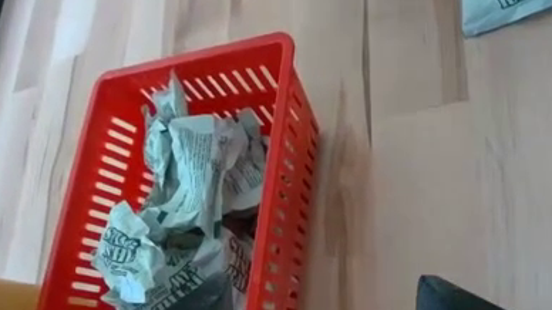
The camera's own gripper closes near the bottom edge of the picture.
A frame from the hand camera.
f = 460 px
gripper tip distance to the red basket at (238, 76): 13 cm
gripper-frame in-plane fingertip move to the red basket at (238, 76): 3 cm left; 4 cm up
